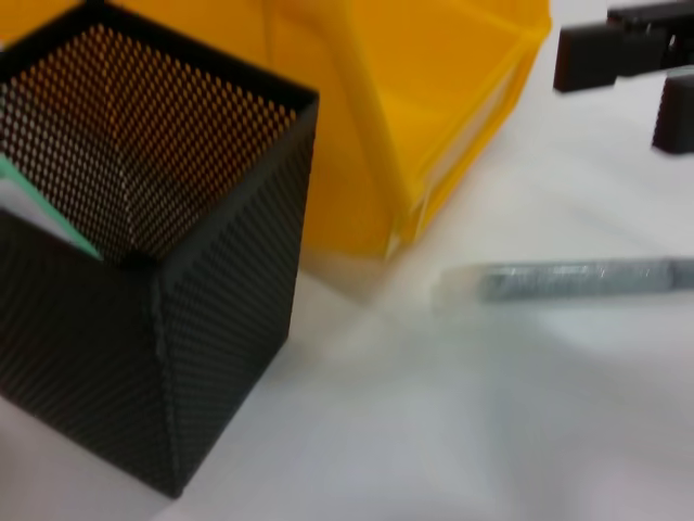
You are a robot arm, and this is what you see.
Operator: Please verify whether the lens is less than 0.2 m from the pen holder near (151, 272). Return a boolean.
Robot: true
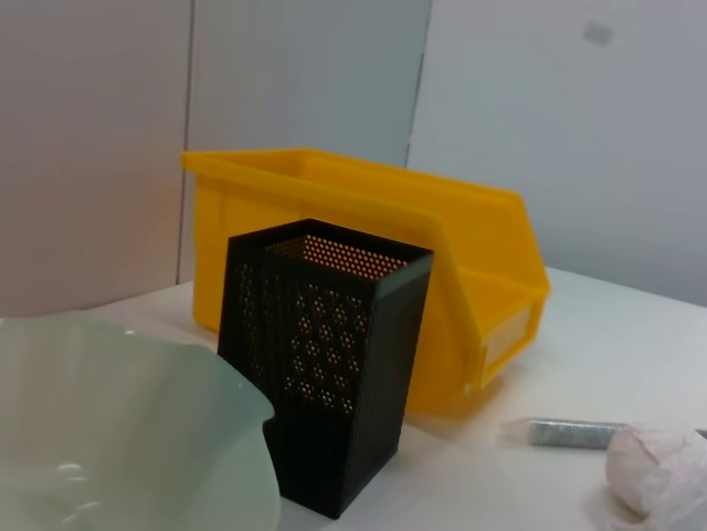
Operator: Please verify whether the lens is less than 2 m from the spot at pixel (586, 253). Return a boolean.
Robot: true
